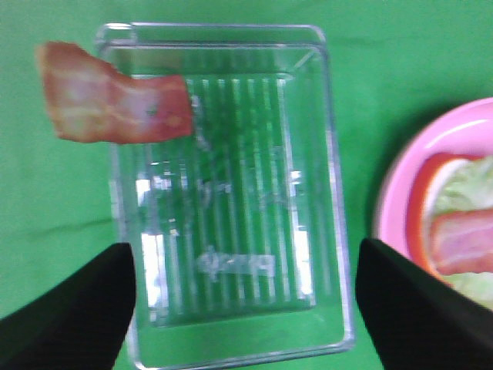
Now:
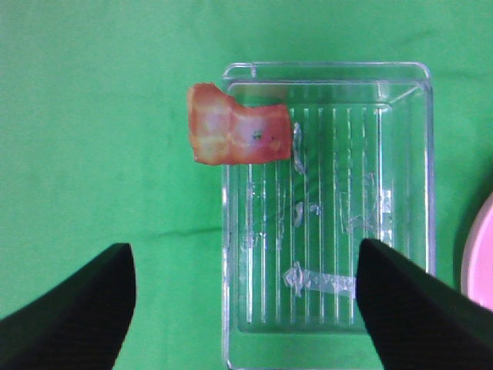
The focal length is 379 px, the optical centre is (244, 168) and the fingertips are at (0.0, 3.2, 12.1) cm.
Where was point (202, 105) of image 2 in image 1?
[62, 70]
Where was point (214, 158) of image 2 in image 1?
[87, 134]
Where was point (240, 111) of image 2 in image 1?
[126, 82]
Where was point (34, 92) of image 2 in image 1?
out of view
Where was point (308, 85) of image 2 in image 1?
[202, 52]
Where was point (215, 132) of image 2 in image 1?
[85, 103]
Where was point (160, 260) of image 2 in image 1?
[51, 260]
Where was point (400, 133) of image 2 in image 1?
[303, 103]
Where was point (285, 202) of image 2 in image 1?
[191, 183]
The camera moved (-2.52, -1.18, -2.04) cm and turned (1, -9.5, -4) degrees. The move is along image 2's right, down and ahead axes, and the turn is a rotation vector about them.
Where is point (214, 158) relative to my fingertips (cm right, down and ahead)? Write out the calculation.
Same point in image 1: (87, 134)
Lens distortion: small
Corrected for the turn = (87, 134) rotated by (-1, 9.5, 4) degrees = (159, 134)
Parallax in x = 159 − 214 = -55 px
Pixels from centre = 159 − 244 = -85 px
Depth = (focal length × move right − pixels from centre × move ahead) / parallax = (379 × (-2.52) − (-85) × (-2.04)) / (-55) = (-955.08 − 173.4) / (-55) = -1128.48 / (-55) = 20.5 cm
Right of the camera = (x − centre x) × depth / focal length = (214 − 244) × 20.5 / 379 = -1.6 cm
Down from the camera = (y − centre y) × depth / focal length = (158 − 168) × 20.5 / 379 = -0.5 cm
Offset = (right, down, depth) − fingertips = (-1.6, -0.5, 20.5) − (0.0, 3.2, 12.1) = (-1.6, -3.7, 8.4) cm
Between the fingers? no
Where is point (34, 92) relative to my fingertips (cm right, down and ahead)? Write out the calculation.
Same point in image 1: out of view, so can't triangulate
Depth ≈ 29.1 cm
Right of the camera ≈ -16.0 cm
Down from the camera ≈ -5.7 cm
Offset = (right, down, depth) − fingertips = (-16.0, -5.7, 29.1) − (0.0, 3.2, 12.1) = (-16.0, -8.9, 17.0) cm
Between the fingers? no
